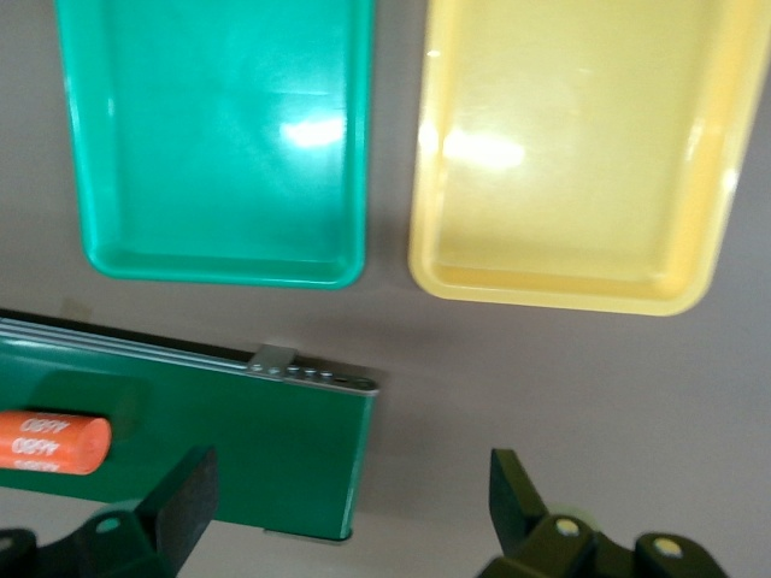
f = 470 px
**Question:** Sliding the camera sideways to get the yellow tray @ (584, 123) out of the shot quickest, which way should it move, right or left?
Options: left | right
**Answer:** left

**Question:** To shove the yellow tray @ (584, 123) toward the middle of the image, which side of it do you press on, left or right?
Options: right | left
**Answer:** right

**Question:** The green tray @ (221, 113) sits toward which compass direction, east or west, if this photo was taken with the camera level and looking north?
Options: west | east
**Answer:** west

